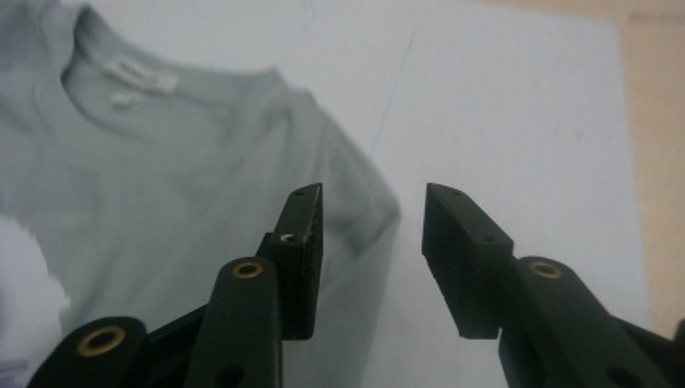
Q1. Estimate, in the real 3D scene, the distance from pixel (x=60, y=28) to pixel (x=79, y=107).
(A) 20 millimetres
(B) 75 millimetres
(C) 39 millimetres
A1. B

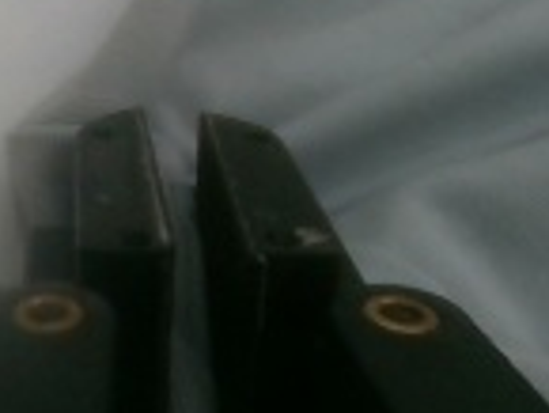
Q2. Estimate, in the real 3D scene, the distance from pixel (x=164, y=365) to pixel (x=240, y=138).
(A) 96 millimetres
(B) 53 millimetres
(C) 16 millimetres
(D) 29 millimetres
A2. D

